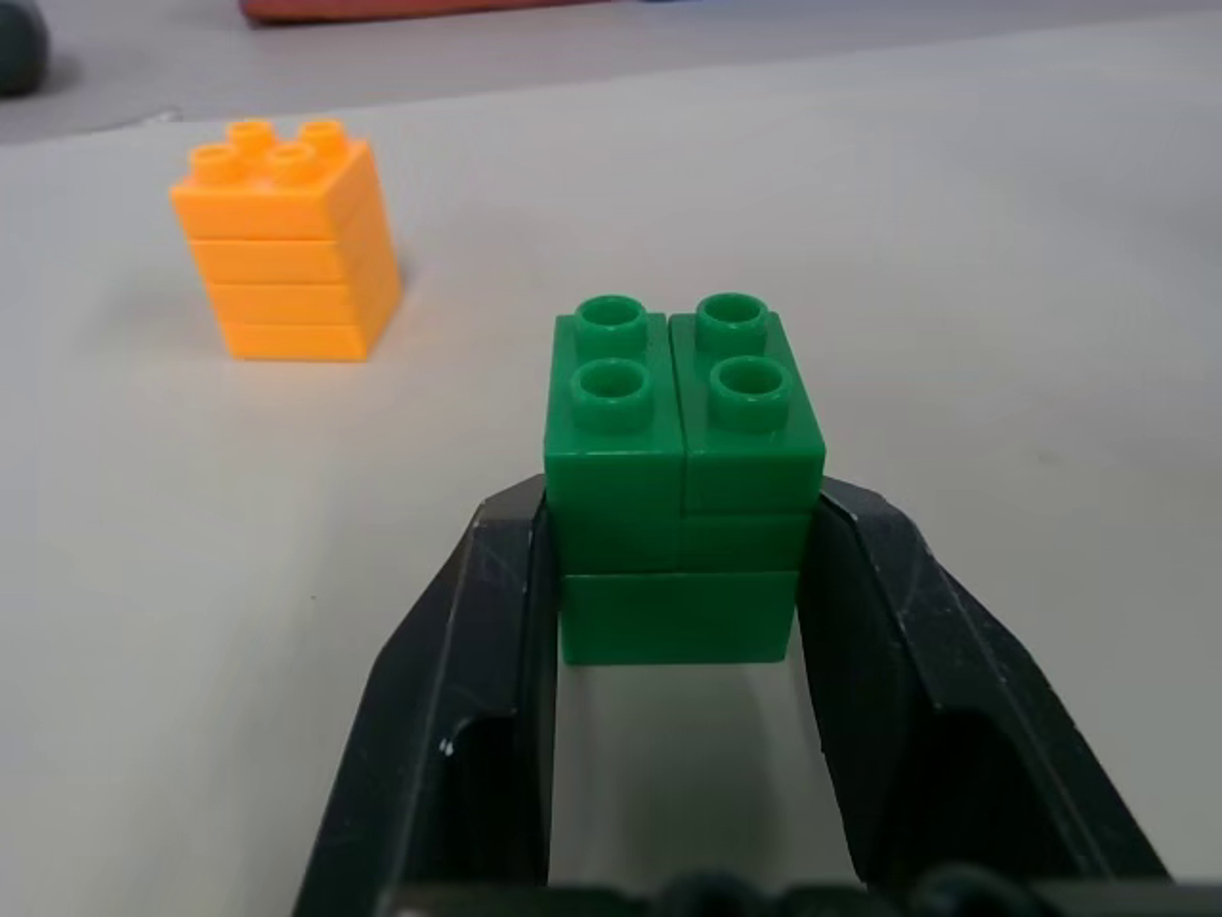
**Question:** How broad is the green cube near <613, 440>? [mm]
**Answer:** Approx. 15mm

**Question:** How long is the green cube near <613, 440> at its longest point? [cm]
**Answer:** Approx. 3.6cm

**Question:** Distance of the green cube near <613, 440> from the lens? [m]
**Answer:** Approx. 0.083m

